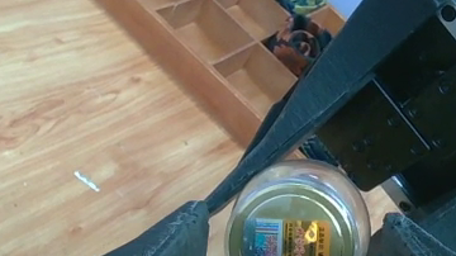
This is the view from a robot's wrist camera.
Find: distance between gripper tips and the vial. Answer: The vial is located 0.3 inches from the end effector's fingertips.
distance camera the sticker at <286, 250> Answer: Seen from the camera, the sticker at <286, 250> lies at a depth of 5.6 inches.
